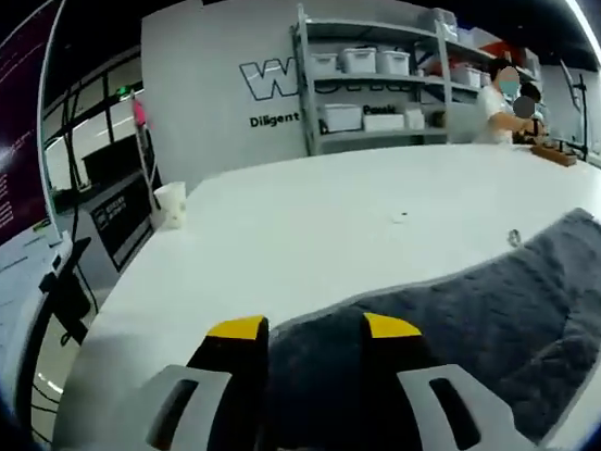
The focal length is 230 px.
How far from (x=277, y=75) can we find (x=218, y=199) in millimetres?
2158

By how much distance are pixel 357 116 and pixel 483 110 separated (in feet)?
4.23

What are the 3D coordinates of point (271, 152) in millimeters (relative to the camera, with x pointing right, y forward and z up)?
(-328, 2435, 796)

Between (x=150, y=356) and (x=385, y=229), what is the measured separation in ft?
1.12

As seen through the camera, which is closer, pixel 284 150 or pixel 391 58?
pixel 391 58

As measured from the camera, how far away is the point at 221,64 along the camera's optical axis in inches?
74.62

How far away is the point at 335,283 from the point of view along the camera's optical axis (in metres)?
0.24

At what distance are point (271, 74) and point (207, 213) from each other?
223.8cm

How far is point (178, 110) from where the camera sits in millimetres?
1942

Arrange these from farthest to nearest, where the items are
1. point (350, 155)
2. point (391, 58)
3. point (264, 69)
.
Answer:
point (264, 69) → point (391, 58) → point (350, 155)

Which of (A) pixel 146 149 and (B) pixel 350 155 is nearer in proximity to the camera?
(B) pixel 350 155

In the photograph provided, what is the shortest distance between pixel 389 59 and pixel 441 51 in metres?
0.72

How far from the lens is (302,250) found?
12.27 inches

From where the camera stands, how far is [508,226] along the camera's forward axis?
10.20 inches

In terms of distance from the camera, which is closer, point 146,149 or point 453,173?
point 453,173

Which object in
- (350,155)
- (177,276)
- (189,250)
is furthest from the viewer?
(350,155)

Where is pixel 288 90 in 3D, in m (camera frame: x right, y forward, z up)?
(-0.144, 2.180, 1.444)

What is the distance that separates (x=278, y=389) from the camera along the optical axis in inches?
5.33

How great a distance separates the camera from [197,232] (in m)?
0.41

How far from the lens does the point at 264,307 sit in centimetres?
22.6

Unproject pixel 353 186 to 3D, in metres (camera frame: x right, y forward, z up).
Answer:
(0.122, 0.515, 0.090)

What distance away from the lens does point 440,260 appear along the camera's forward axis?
0.24 metres

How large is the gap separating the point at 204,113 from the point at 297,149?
1100 mm
